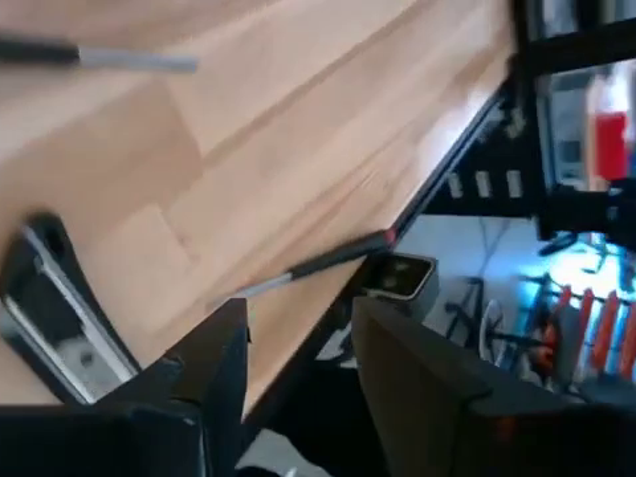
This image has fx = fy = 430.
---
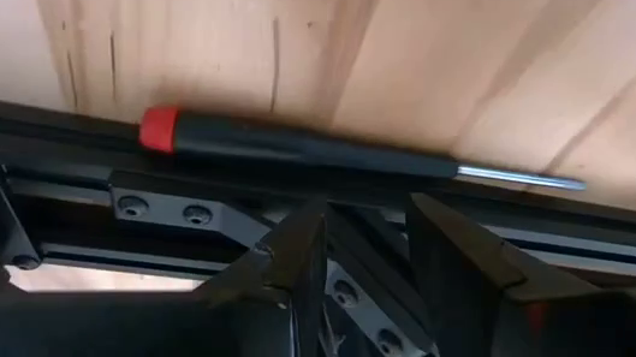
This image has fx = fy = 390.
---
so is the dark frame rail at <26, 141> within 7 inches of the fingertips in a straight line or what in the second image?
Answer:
Yes
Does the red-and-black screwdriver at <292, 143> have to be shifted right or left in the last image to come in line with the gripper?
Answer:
right
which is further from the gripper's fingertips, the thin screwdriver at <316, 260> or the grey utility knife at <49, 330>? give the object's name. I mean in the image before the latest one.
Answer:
thin screwdriver
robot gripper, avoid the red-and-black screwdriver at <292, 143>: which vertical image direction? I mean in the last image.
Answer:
down
